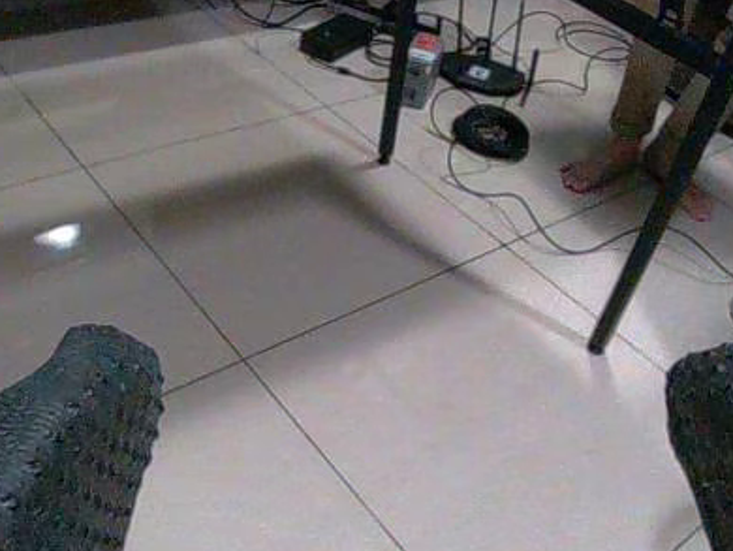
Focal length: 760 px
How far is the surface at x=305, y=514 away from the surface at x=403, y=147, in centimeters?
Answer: The distance separating the surface at x=305, y=514 and the surface at x=403, y=147 is roughly 85.6 centimeters.
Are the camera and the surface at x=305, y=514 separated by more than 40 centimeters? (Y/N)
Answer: Y
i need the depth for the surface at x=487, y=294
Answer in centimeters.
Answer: The surface at x=487, y=294 lies at roughly 124.1 centimeters from the camera.
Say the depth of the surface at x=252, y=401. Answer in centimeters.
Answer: The surface at x=252, y=401 is at a depth of 101.9 centimeters.
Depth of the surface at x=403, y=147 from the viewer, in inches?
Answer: Measured from the camera, the surface at x=403, y=147 is 61.1 inches away.
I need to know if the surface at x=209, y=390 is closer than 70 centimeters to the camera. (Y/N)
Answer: N
